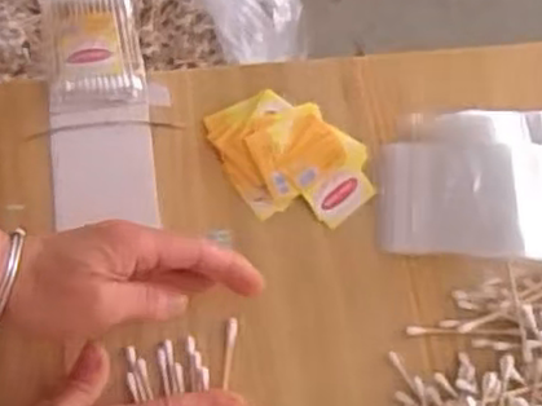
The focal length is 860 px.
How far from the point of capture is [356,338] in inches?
20.13

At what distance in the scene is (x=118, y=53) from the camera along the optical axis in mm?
510

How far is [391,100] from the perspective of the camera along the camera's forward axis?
21.33 inches

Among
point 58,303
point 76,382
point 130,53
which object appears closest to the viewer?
point 58,303

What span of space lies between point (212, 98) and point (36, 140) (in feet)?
0.364

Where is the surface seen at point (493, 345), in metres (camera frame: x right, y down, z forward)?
(0.120, 0.077, 0.516)

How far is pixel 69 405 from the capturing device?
0.450 metres

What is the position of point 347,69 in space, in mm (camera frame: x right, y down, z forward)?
(46, -83, 539)

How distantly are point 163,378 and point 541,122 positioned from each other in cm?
26.3

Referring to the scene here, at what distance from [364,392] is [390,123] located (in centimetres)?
15.8

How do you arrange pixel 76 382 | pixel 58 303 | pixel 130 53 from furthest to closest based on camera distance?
pixel 130 53 → pixel 76 382 → pixel 58 303

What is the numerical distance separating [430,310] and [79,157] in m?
0.221

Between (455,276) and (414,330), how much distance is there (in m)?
0.041

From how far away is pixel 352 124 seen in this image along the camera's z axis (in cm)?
54.2

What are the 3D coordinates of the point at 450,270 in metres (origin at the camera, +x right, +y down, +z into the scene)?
(0.101, 0.037, 0.526)

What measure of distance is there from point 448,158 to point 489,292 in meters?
0.079

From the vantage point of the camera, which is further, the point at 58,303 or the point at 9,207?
the point at 9,207

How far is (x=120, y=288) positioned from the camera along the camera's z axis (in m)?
0.425

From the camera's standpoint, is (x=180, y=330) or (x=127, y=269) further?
(x=180, y=330)

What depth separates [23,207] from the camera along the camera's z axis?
1.630 ft

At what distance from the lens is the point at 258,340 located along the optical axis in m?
0.515

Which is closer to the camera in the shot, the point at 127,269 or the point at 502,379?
the point at 127,269

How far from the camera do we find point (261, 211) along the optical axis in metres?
0.517
